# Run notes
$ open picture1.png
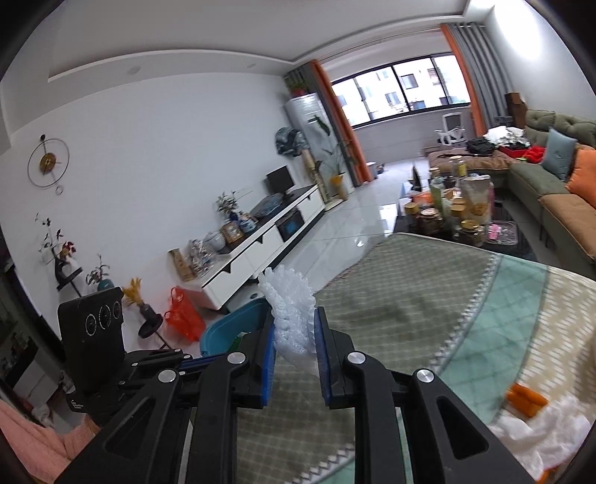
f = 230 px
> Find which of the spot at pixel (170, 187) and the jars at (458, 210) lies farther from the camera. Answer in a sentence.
Of the spot at pixel (170, 187) and the jars at (458, 210), the camera is farther from the spot at pixel (170, 187).
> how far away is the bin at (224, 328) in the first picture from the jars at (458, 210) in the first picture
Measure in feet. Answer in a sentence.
The bin at (224, 328) in the first picture lies at a distance from the jars at (458, 210) in the first picture of about 3.0ft.
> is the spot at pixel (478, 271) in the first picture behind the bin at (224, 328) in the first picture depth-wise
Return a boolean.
False
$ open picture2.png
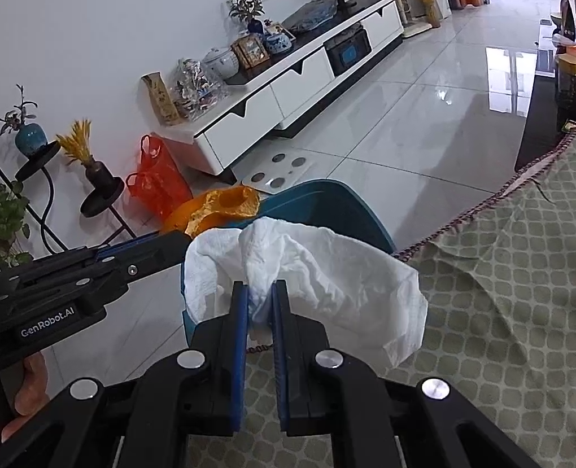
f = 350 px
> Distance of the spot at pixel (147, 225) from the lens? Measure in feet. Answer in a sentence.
Looking through the camera, the spot at pixel (147, 225) is about 5.4ft away.
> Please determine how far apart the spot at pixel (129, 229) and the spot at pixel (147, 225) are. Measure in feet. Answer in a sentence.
Going straight from the spot at pixel (129, 229) to the spot at pixel (147, 225) covers 0.3ft.
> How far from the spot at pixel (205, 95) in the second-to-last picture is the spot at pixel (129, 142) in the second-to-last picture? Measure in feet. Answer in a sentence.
The distance separating the spot at pixel (129, 142) in the second-to-last picture and the spot at pixel (205, 95) in the second-to-last picture is roughly 3.6ft.
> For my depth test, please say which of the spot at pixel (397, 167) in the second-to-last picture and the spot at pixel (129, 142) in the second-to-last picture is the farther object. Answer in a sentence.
Between the spot at pixel (129, 142) in the second-to-last picture and the spot at pixel (397, 167) in the second-to-last picture, the one that lies farther from the camera is the spot at pixel (397, 167) in the second-to-last picture.
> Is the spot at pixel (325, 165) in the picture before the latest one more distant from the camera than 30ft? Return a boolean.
False
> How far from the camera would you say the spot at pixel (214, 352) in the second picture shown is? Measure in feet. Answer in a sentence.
Along the camera's viewing axis, the spot at pixel (214, 352) in the second picture shown is 0.3ft out.
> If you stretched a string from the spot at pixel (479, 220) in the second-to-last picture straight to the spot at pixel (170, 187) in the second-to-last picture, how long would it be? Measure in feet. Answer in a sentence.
The direct distance between the spot at pixel (479, 220) in the second-to-last picture and the spot at pixel (170, 187) in the second-to-last picture works out to 7.1ft.
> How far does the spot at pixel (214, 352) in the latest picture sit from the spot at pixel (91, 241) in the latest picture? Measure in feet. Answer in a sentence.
The Euclidean distance from the spot at pixel (91, 241) in the latest picture to the spot at pixel (214, 352) in the latest picture measures 5.6ft.
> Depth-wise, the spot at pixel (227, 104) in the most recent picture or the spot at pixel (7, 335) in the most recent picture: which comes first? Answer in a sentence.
Of the two, the spot at pixel (227, 104) in the most recent picture and the spot at pixel (7, 335) in the most recent picture, the one nearest the camera is the spot at pixel (7, 335) in the most recent picture.
